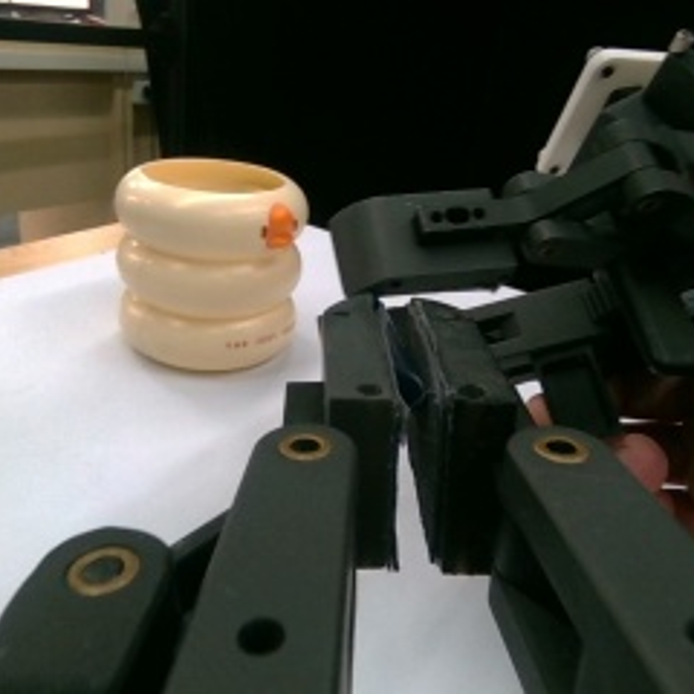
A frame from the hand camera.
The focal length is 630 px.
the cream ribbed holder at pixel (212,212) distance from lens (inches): 11.9
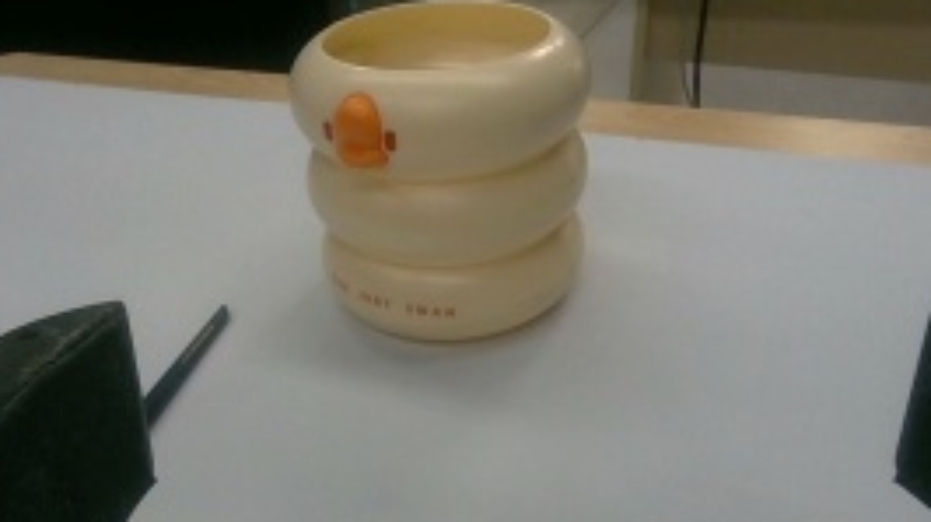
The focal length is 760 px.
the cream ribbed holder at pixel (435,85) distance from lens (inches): 8.9
